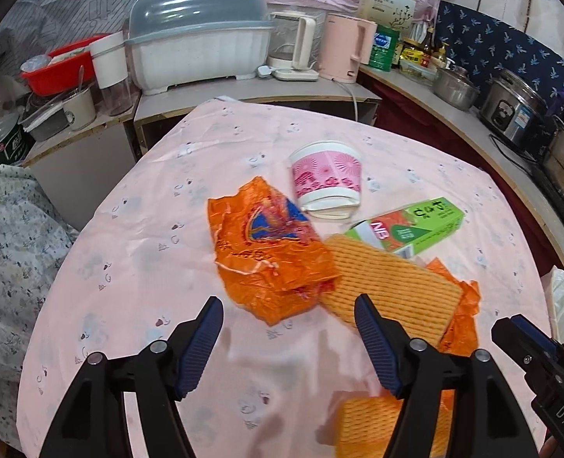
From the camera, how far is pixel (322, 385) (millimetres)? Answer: 151 millimetres.
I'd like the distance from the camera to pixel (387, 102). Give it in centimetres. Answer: That's 68.6 centimetres.
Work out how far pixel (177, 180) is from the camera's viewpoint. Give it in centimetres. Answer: It's roughly 27.9 centimetres from the lens.
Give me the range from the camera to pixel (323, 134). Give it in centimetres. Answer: Close to 37.0 centimetres.
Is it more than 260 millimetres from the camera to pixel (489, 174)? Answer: Yes
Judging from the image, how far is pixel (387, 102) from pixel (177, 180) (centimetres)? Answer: My estimate is 74.4 centimetres.
